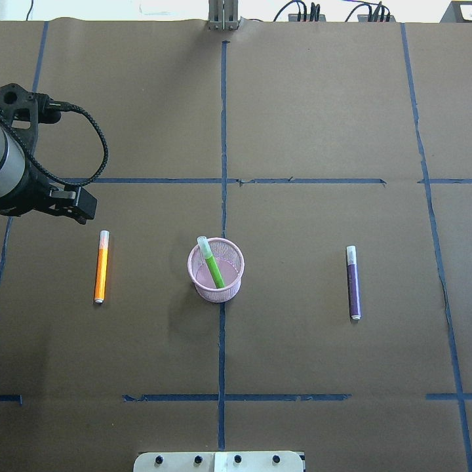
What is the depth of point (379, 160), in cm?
91.9
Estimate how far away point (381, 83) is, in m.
0.983
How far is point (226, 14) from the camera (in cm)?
99.3
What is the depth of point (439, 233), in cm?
86.1
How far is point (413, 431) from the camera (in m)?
0.738
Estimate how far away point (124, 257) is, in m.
0.838
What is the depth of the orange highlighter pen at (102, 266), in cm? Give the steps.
Opposite edges: (98, 303), (105, 229)
Actual size ~ 13.7 cm
Apparent size = sqrt((105 - 98)**2 + (303 - 229)**2) = 74 px
Focal length ~ 460 px
Depth = focal length * actual size / apparent size = 460 * 13.7 / 74 = 85.2 cm
